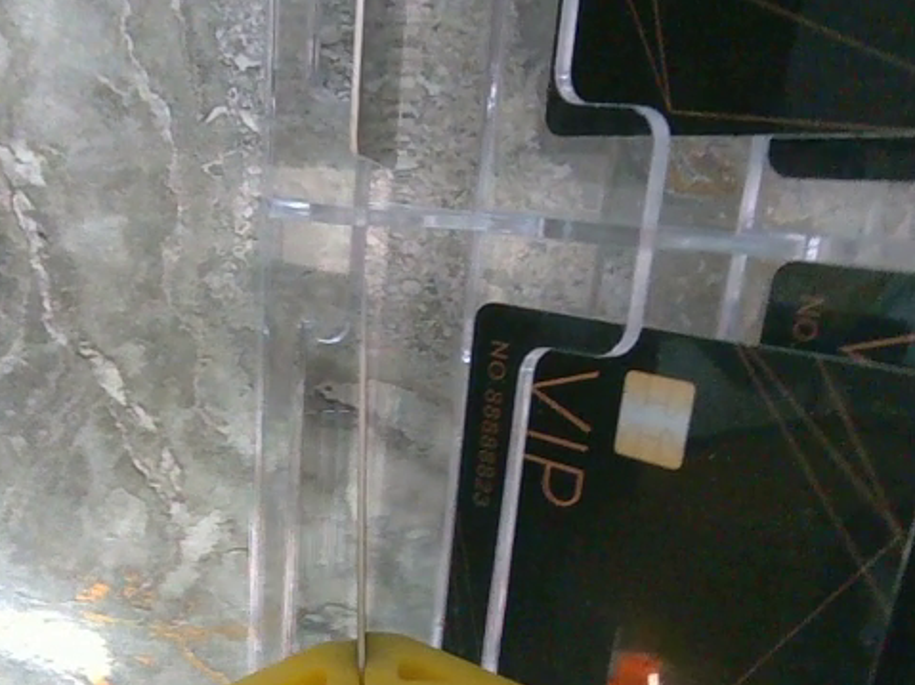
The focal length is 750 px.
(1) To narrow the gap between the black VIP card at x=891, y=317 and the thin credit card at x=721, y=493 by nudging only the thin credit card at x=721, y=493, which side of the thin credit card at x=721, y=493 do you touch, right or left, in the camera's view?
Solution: Left.
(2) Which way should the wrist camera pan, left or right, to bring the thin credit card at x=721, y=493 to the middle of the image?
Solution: Right.
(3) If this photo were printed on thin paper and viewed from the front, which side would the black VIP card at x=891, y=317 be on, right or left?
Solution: Right.
